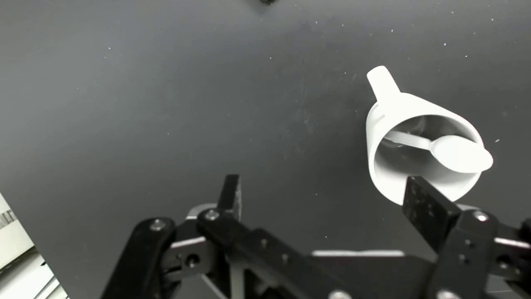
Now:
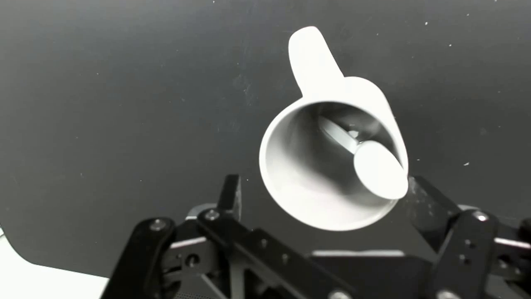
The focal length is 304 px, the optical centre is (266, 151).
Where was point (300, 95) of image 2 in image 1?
[357, 118]
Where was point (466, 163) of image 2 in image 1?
[497, 141]
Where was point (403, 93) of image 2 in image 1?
[438, 98]
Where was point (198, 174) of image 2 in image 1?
[270, 200]
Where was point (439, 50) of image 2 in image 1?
[459, 62]
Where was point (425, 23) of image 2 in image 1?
[444, 44]
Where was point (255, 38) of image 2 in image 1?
[310, 79]
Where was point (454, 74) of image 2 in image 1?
[474, 76]
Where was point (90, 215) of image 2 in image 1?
hidden
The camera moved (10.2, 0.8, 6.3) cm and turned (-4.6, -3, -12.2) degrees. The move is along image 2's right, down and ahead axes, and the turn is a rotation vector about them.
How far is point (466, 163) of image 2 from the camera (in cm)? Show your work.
Match in image 1: (497, 141)
Lens distortion: small
Corrected for the turn = (497, 141) rotated by (4.6, 3, 12.2) degrees = (522, 169)
Disparity in x = 522 - 466 = 56 px
Pixels from centre = 522 - 266 = 256 px
Depth = (focal length * move right - pixels from centre * move ahead) / disparity = (304 * 10.2 - 256 * 6.3) / 56 = (3100.8 - 1612.8) / 56 = 1488 / 56 = 26.6 cm
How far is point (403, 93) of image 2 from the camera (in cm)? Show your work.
Match in image 1: (438, 98)
Lens distortion: small
Corrected for the turn = (438, 98) rotated by (4.6, 3, 12.2) degrees = (472, 112)
Disparity in x = 472 - 403 = 69 px
Pixels from centre = 472 - 266 = 206 px
Depth = (focal length * move right - pixels from centre * move ahead) / disparity = (304 * 10.2 - 206 * 6.3) / 69 = (3100.8 - 1297.8) / 69 = 1803 / 69 = 26.1 cm
